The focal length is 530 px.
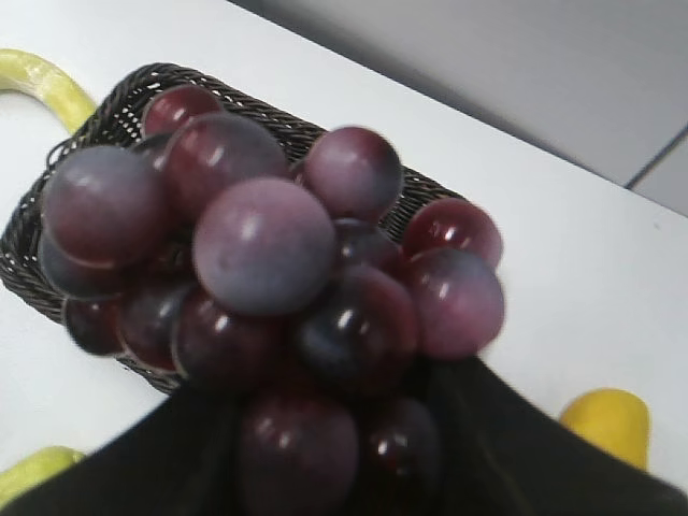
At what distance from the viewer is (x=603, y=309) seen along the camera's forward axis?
37.1cm

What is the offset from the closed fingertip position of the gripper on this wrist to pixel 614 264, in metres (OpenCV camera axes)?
(0.194, -0.006, 0.260)

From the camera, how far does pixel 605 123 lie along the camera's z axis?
1.338 ft

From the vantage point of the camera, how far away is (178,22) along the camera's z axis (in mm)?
490

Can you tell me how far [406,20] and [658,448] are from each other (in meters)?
0.368

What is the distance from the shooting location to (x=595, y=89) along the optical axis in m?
0.394

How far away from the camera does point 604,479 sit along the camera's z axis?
5.9cm

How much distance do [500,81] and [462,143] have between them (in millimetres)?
60

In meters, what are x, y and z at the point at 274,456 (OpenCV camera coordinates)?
(-0.010, 0.031, 0.075)

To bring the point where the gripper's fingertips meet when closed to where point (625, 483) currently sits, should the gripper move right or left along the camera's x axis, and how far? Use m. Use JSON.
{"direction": "right", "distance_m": 0.032}

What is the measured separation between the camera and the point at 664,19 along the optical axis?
0.333 meters

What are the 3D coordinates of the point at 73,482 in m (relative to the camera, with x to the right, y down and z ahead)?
(-0.031, 0.028, 0.061)

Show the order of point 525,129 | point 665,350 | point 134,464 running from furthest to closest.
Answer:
point 525,129 → point 665,350 → point 134,464

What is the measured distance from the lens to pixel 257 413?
0.080 m

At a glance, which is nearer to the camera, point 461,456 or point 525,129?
point 461,456

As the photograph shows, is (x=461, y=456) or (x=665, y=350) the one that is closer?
(x=461, y=456)

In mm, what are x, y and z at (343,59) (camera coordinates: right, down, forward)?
(-3, -162, 480)

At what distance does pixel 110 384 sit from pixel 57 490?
0.379 m

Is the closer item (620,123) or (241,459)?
(241,459)

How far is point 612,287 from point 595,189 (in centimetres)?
7.8

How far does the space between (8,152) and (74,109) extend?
0.074 meters

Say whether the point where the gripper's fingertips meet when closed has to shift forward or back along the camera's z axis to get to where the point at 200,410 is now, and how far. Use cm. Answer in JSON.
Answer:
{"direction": "back", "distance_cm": 4.3}

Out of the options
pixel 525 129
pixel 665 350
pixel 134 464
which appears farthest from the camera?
pixel 525 129

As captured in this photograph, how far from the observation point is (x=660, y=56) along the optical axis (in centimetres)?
35.1

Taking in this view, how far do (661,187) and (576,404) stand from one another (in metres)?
0.180

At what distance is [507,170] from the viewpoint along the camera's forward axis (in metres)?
0.419

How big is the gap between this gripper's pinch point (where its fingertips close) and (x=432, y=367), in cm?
3.4
